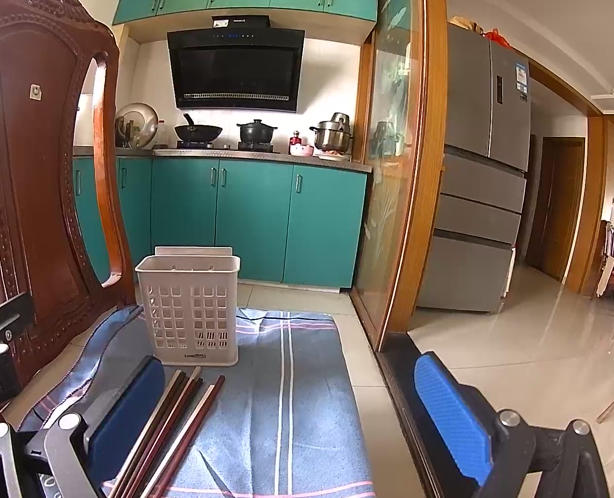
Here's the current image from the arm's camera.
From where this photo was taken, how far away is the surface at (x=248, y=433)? 29 centimeters.
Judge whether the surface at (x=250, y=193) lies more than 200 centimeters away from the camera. Nope.
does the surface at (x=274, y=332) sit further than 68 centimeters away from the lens Nope.
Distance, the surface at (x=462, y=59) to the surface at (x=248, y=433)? 194 centimeters.
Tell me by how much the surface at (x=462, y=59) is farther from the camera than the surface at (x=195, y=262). 89 centimeters.
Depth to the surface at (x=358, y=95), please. 194 centimeters.
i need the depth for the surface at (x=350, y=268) 177 centimeters.
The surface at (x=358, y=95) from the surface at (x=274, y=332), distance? 195 centimeters.
